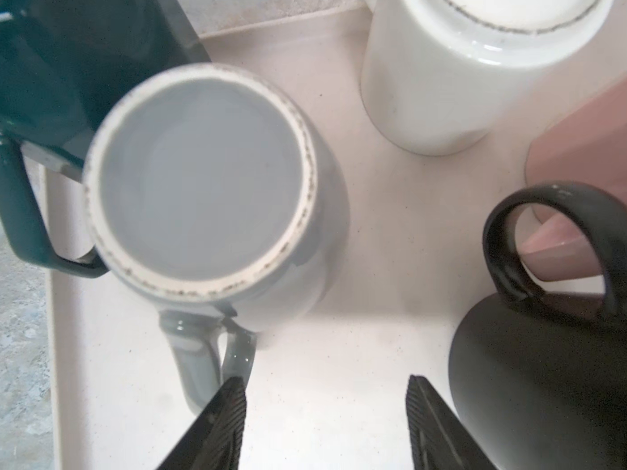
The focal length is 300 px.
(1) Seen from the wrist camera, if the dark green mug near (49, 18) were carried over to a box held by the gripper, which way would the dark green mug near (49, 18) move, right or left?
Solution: right
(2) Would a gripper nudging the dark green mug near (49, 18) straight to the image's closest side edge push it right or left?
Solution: left
